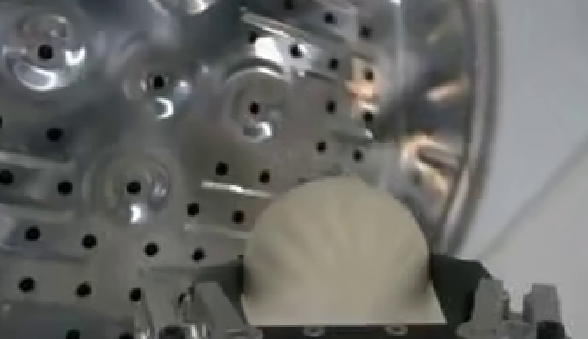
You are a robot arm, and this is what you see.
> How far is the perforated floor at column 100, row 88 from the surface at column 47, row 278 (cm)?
9.1
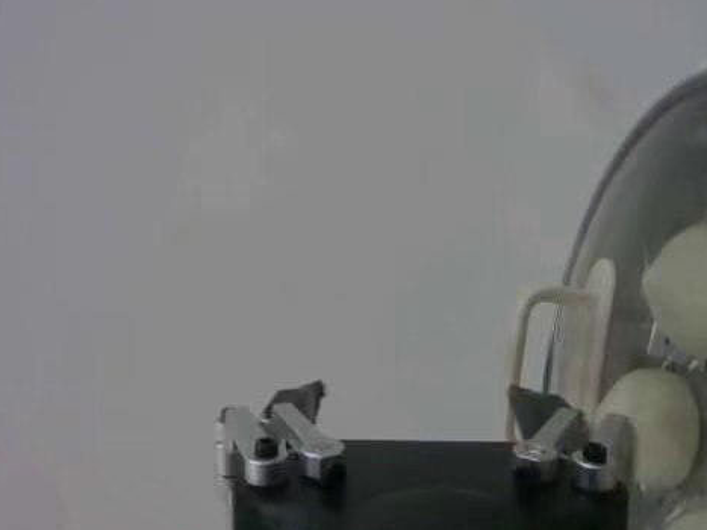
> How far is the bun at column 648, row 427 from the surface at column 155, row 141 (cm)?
61.1
